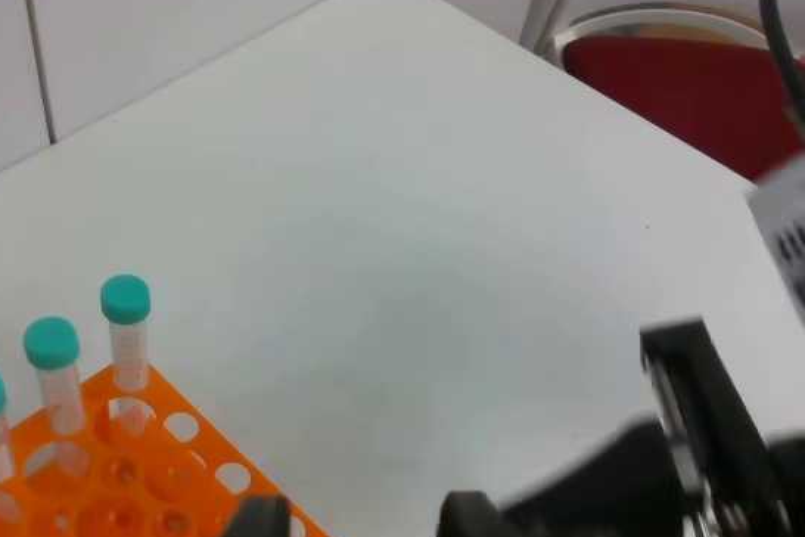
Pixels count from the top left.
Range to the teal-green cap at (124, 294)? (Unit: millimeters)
365
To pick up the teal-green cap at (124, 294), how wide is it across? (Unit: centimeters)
1.9
